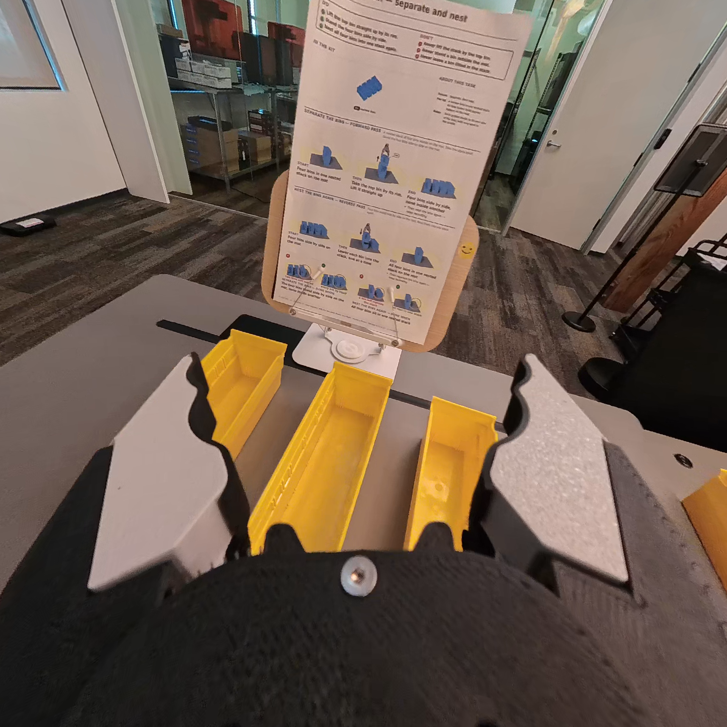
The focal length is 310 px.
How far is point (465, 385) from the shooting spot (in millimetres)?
680

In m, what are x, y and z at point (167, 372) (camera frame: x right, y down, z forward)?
(-0.372, 0.016, 0.581)

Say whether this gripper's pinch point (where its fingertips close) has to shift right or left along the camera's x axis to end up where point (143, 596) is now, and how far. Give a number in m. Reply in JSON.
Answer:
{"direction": "left", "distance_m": 0.035}

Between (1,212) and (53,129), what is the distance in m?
0.74

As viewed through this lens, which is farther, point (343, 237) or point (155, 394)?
point (343, 237)

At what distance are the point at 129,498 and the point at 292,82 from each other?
5.54 meters

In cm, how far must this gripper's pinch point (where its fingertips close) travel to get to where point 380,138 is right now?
42.5

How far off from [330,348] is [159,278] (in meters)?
0.50

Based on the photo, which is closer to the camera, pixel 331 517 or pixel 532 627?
pixel 532 627

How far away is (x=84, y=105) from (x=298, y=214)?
3.36 m

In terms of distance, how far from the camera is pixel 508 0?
10.345 feet

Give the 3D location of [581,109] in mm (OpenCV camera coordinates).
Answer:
(2126, -2473, 2975)

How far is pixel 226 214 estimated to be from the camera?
294.4 cm

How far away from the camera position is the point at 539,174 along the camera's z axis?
134.99 inches

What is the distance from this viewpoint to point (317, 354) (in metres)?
0.67

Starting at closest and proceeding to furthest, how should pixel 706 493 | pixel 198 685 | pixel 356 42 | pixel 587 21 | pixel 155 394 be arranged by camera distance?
pixel 198 685, pixel 155 394, pixel 356 42, pixel 706 493, pixel 587 21

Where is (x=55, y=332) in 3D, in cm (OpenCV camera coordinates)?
(-158.2, -16.0, 156.6)

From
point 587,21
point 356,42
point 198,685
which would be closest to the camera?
point 198,685

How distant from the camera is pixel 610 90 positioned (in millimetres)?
2822

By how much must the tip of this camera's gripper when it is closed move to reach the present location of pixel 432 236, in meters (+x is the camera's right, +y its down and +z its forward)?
(0.108, -0.183, 0.317)

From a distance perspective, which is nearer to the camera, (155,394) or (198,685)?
(198,685)

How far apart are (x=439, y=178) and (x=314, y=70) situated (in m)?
0.22

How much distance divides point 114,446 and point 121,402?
565 millimetres

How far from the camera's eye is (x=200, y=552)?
6.2cm

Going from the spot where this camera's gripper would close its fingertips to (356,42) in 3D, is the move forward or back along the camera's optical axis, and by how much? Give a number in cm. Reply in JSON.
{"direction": "forward", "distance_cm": 25.5}

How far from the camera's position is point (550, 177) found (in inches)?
134.11

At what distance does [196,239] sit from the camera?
2498 mm
